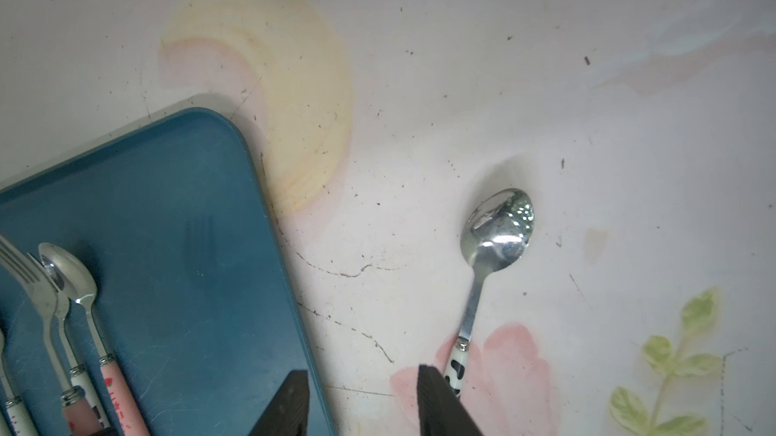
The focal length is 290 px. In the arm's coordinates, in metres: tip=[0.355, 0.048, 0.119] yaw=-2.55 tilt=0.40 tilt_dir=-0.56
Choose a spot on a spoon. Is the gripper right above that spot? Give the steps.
Spoon: pixel (73, 280)
Where the gripper would land: (387, 285)
Offset right in the picture ≈ -0.246 m
Offset up in the picture ≈ -0.008 m
Picture right, in the arm's axes = (cos(yaw), sin(yaw)) = (cos(-2.55), sin(-2.55)) = (-0.830, -0.558)
Picture up, in the arm's axes = (-sin(yaw), cos(yaw)) = (0.558, -0.830)
Move = offset right × picture right + offset up × picture up = -0.246 × (-0.830, -0.558) + (-0.008) × (0.558, -0.830) = (0.200, 0.144) m
New position = tip + move = (0.355, 0.048) + (0.200, 0.144) = (0.555, 0.192) m
Distance to move = √(0.200² + 0.144²) = 0.246 m
Lined up (within 0.02 m)? 0.246 ≥ 0.02, so no
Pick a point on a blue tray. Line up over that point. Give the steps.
Blue tray: pixel (154, 208)
Where the gripper would land: (387, 285)
Offset right in the picture ≈ -0.175 m
Offset up in the picture ≈ 0.046 m
Picture right, in the arm's axes = (cos(yaw), sin(yaw)) = (cos(-2.55), sin(-2.55)) = (-0.830, -0.558)
Picture up, in the arm's axes = (-sin(yaw), cos(yaw)) = (0.558, -0.830)
Move = offset right × picture right + offset up × picture up = -0.175 × (-0.830, -0.558) + 0.046 × (0.558, -0.830) = (0.171, 0.059) m
New position = tip + move = (0.355, 0.048) + (0.171, 0.059) = (0.526, 0.107) m
Distance to move = √(0.171² + 0.059²) = 0.181 m
Lined up already (within 0.02 m)? 0.181 ≥ 0.02, so no
